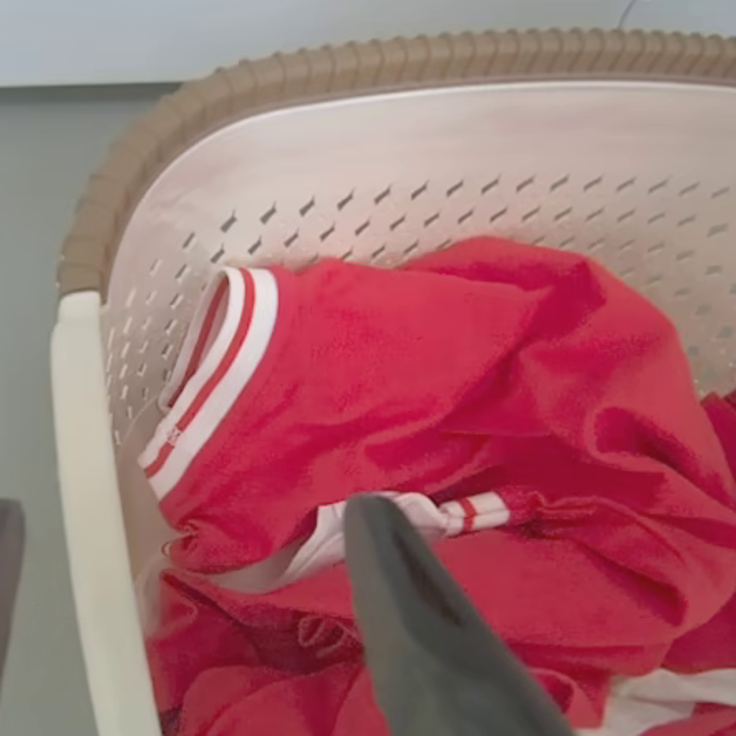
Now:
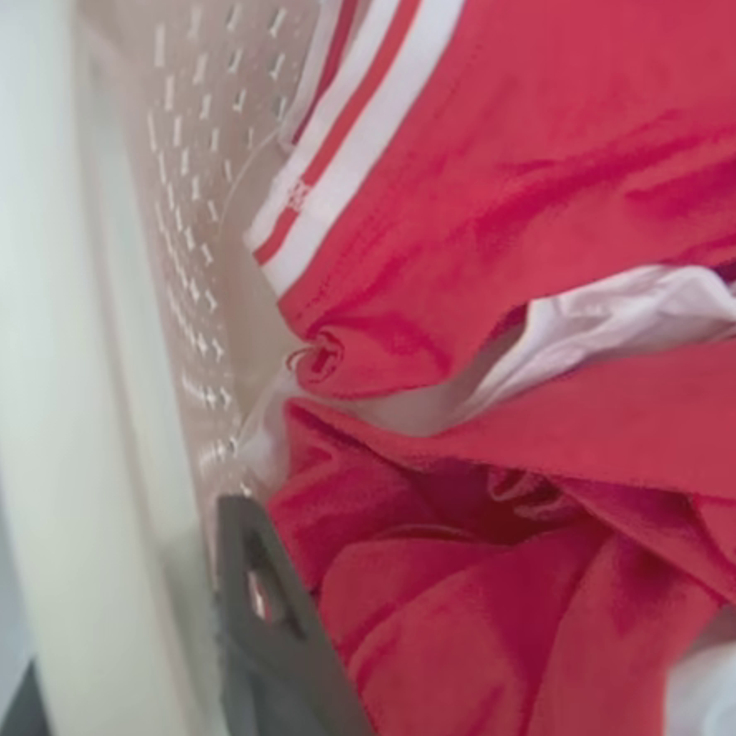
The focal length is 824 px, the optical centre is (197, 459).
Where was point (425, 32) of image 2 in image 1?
moved
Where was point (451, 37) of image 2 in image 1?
moved
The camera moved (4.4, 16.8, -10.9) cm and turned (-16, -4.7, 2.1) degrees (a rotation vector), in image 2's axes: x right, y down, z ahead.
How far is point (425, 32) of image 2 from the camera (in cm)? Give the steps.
In image 1: it moved, so can't triangulate
Estimated depth ≈ 13.6 cm
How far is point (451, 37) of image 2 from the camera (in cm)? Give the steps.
In image 1: it moved, so can't triangulate
Estimated depth ≈ 13.7 cm
